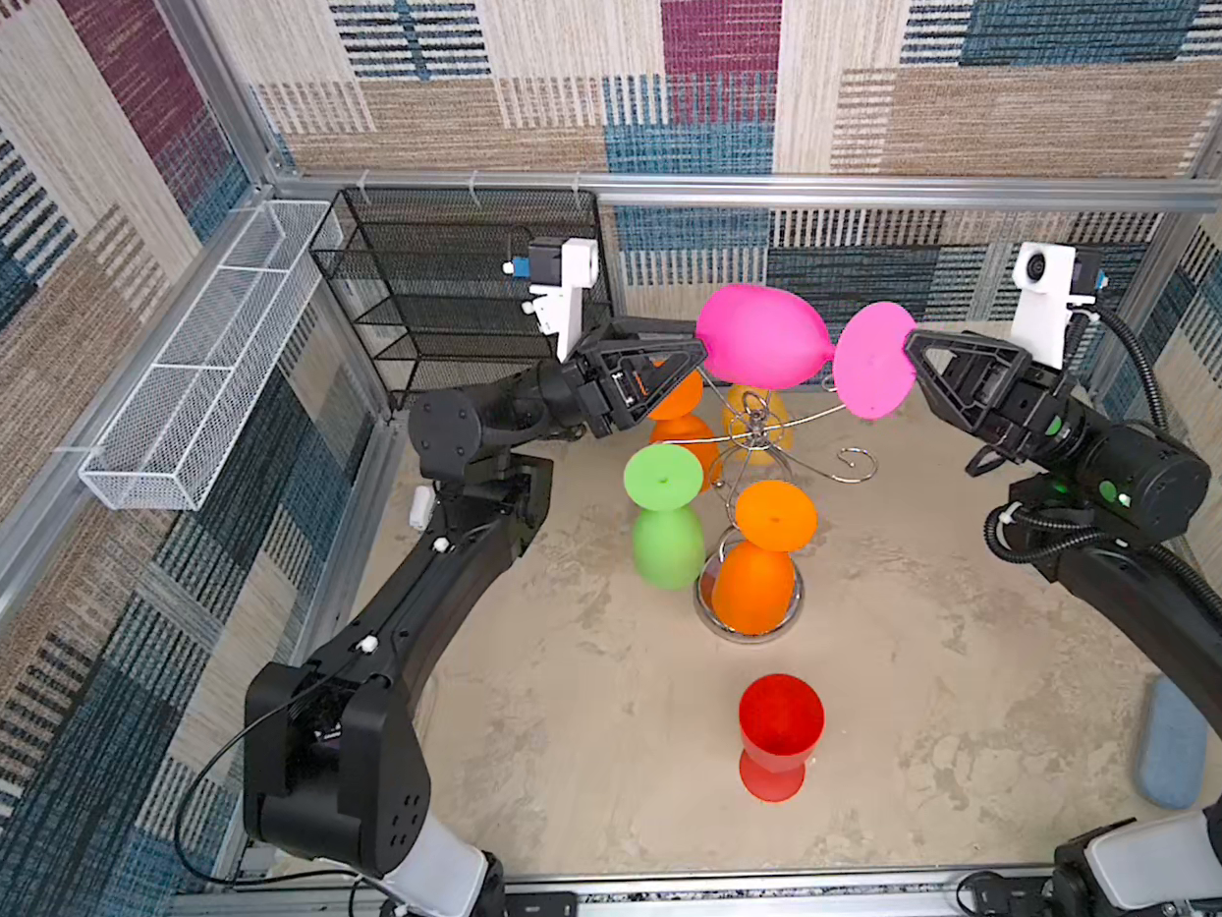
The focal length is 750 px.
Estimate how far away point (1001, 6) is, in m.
0.82
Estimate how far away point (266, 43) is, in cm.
83.8
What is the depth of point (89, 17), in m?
0.69
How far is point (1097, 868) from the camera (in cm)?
64.3
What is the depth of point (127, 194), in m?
0.73
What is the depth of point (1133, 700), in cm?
90.0
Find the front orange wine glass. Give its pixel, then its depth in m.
(753, 590), 0.730 m
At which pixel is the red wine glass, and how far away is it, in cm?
(782, 717), 80.8 cm
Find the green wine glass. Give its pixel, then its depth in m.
(668, 548), 0.775 m
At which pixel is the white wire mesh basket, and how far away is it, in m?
(172, 437), 0.720 m
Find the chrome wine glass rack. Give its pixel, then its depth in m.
(752, 636), 0.965 m
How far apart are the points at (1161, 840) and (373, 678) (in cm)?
57.9
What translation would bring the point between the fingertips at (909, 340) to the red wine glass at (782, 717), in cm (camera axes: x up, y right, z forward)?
-35.8, -5.6, 30.8
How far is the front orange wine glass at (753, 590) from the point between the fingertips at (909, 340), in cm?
32.3
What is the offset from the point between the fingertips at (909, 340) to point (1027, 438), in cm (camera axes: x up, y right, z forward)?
-6.6, 7.8, -0.3
